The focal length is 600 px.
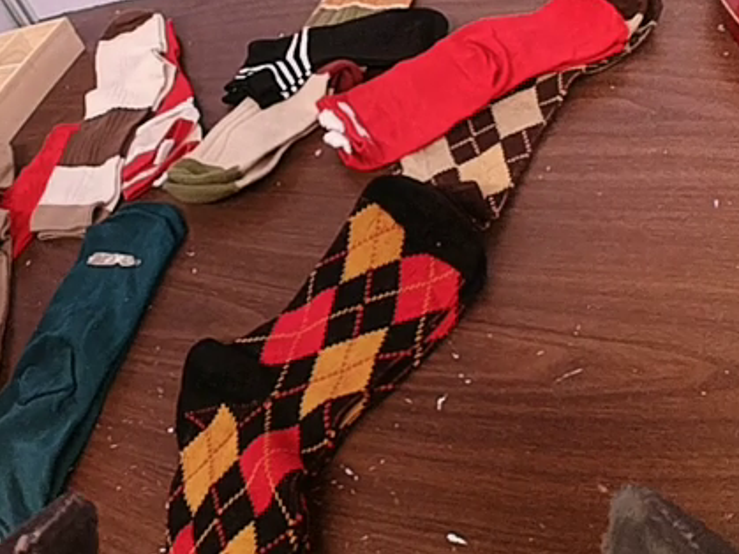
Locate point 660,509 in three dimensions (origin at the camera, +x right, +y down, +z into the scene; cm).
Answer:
(4.6, 3.8, 8.4)

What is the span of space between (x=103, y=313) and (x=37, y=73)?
1.240 feet

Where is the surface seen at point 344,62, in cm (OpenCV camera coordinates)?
(-1.7, -15.5, 41.5)

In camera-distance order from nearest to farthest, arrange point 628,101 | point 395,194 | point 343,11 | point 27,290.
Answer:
point 395,194, point 628,101, point 27,290, point 343,11

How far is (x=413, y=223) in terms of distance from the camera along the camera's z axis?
1.045 feet

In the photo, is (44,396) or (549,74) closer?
(44,396)

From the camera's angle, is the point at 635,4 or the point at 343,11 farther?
the point at 343,11

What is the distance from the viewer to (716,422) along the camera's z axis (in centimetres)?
24.5

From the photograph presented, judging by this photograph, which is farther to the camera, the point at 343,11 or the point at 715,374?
the point at 343,11

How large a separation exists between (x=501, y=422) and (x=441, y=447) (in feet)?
0.100

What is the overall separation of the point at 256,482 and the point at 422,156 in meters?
0.219

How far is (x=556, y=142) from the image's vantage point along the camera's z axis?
1.195ft

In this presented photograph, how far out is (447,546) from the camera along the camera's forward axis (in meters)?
0.249

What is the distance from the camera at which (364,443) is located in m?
0.286

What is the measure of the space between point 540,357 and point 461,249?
0.068 meters

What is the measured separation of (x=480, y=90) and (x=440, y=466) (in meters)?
0.234

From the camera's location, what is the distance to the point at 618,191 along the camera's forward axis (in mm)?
332

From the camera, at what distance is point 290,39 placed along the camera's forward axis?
483 millimetres

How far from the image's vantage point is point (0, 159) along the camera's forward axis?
50.0 centimetres

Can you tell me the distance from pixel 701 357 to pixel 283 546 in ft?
0.703

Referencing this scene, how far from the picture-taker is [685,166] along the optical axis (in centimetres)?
32.9

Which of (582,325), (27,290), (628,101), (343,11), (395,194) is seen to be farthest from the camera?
(343,11)

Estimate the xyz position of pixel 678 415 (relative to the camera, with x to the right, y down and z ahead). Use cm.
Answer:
(14.5, 6.8, 25.3)
